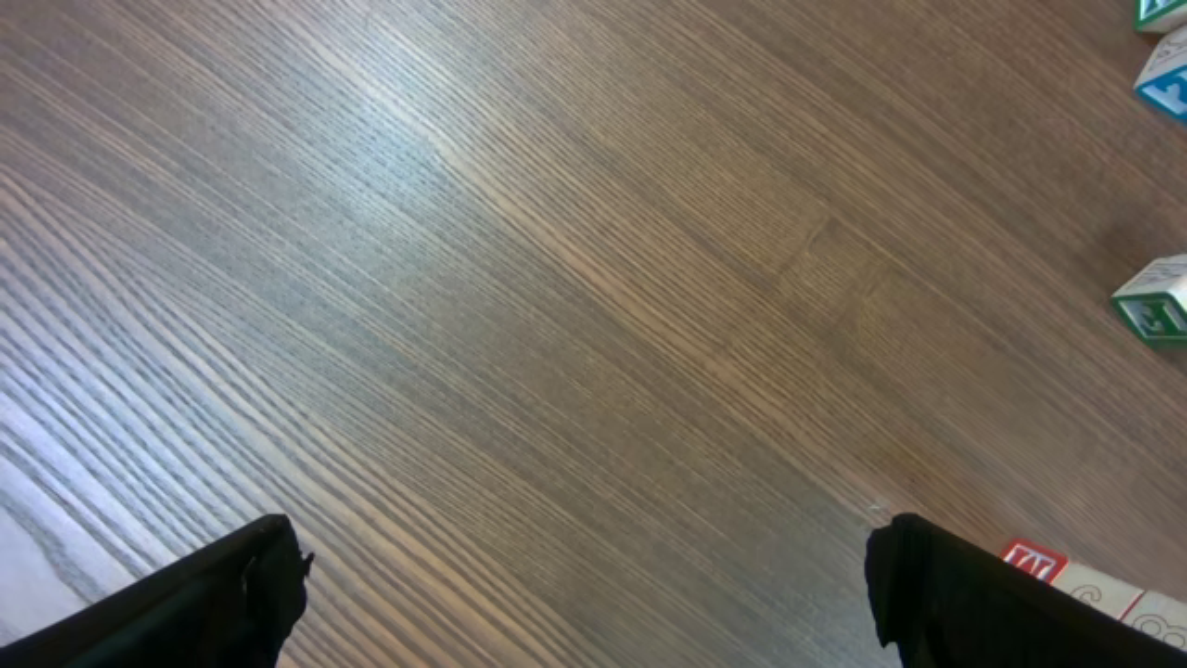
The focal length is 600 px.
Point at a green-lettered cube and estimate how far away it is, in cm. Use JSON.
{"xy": [1152, 297], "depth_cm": 27.1}
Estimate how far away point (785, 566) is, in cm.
27.7
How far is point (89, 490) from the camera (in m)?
0.26
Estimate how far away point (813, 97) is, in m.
0.28
